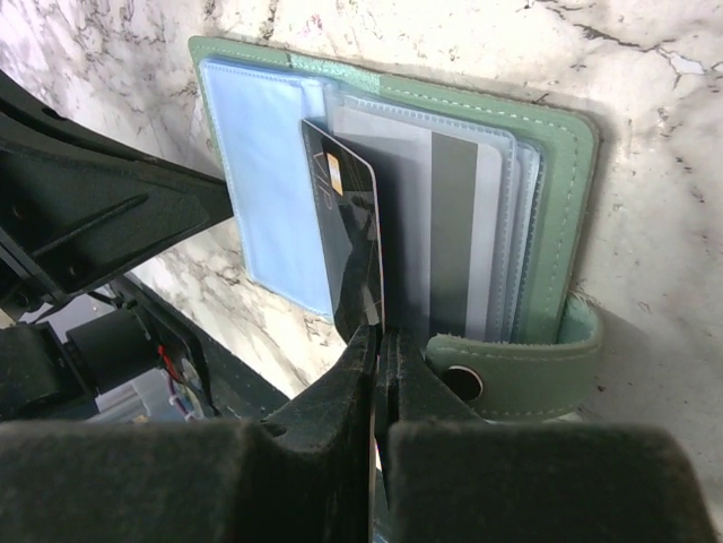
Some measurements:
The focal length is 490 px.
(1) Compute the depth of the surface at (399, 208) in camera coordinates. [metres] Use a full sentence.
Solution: The camera is separated from the surface at (399, 208) by 0.135 m.
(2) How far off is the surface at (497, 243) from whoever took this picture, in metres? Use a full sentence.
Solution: The range from the camera to the surface at (497, 243) is 0.115 m.
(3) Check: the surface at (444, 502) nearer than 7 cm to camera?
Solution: yes
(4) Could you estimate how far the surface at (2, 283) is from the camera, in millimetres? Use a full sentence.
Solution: In camera coordinates, the surface at (2, 283) has a depth of 205 mm.
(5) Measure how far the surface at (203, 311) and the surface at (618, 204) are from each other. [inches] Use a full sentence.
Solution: The distance separating the surface at (203, 311) and the surface at (618, 204) is roughly 11.9 in.
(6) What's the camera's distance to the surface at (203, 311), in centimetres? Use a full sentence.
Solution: From the lens, the surface at (203, 311) is about 34.8 cm away.
